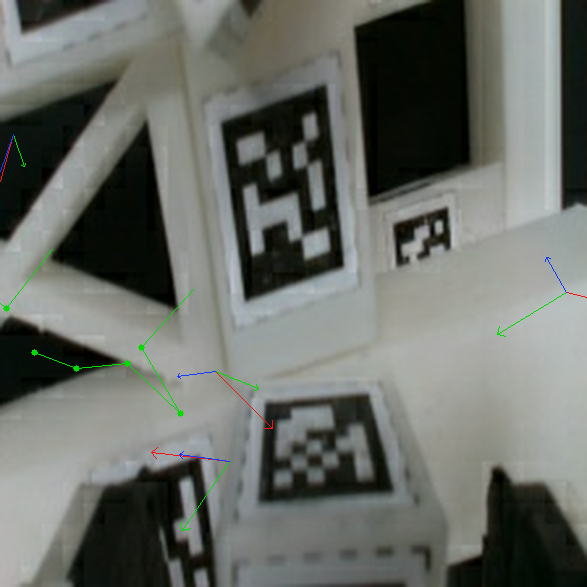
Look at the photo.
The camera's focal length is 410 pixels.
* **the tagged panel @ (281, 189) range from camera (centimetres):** 7.8
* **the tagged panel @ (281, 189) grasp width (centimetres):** 2.8
